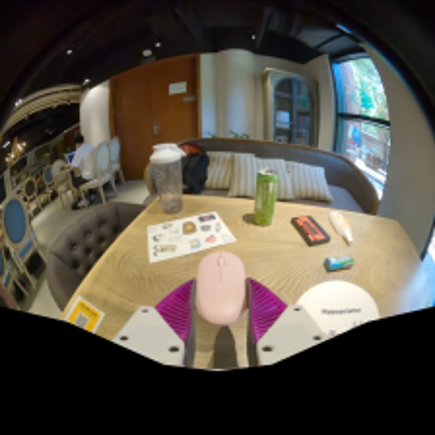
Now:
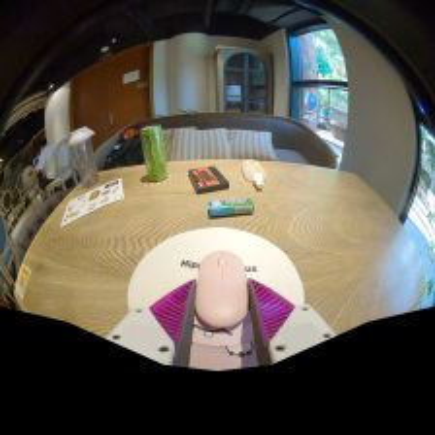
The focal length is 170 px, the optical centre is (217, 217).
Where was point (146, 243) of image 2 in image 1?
[287, 296]
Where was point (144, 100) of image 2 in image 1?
[192, 114]
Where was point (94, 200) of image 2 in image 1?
[193, 236]
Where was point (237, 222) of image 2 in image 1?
[344, 275]
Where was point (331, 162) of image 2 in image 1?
[375, 203]
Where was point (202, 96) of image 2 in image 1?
[251, 118]
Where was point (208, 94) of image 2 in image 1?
[257, 117]
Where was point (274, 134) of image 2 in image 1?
[326, 170]
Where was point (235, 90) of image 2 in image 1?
[284, 116]
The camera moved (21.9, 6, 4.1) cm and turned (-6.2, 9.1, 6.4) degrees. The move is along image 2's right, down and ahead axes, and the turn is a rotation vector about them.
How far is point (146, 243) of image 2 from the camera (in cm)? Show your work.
In image 1: (287, 296)
Lens distortion: too large to triangulate
Depth: about 26.4 cm
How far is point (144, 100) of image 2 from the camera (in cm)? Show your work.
In image 1: (192, 114)
Lens distortion: too large to triangulate
Depth: about 218.8 cm
